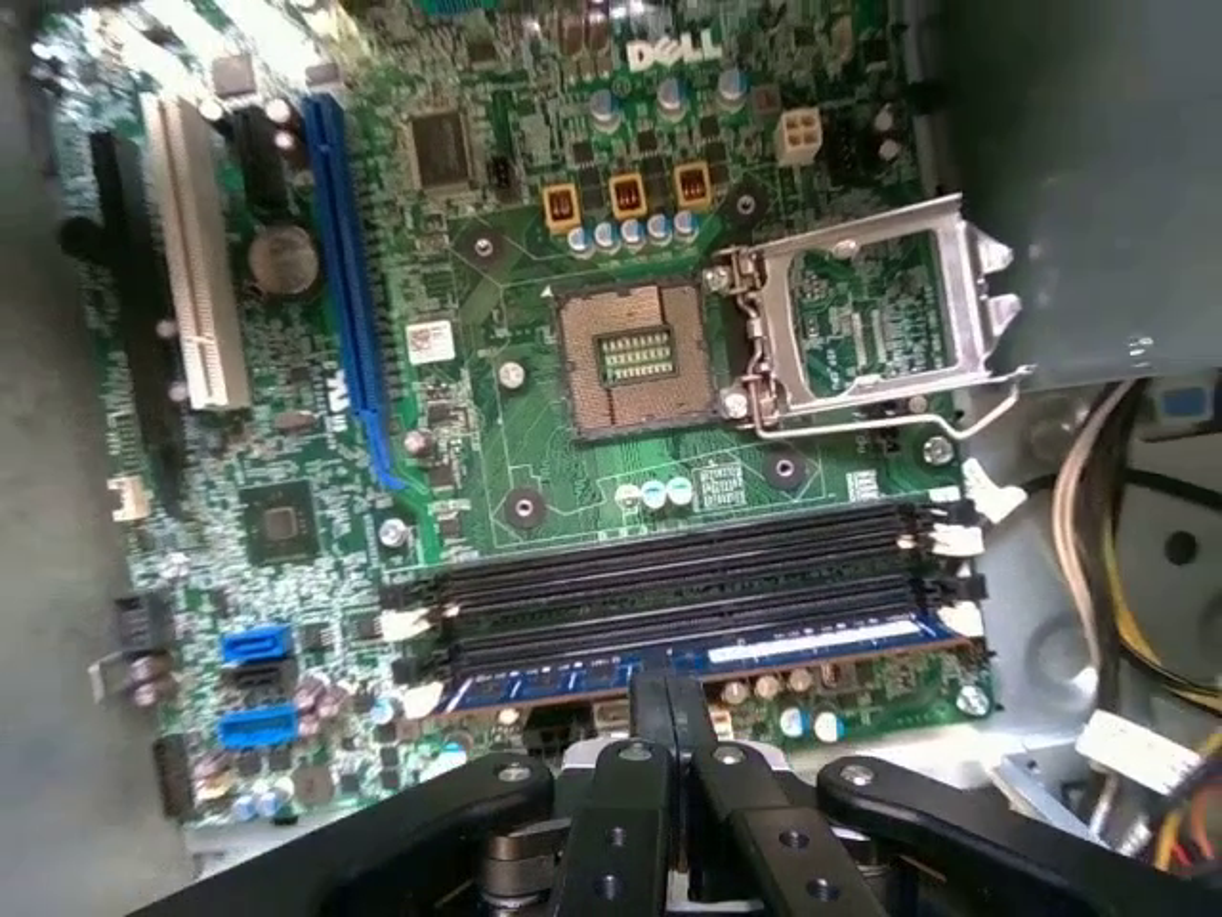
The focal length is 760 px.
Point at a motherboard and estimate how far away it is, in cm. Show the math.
Location: (464, 390)
Endpoints: (108, 421), (986, 336)
Apparent size = √((986 − 108)² + (421 − 336)²) = 882 px
Actual size ≈ 24.7 cm
Distance from the camera = focal length × actual size / apparent size = 760 × 24.7 / 882 = 21.3 cm
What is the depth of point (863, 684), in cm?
21.7
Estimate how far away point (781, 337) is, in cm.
20.7
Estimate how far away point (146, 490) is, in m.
0.22
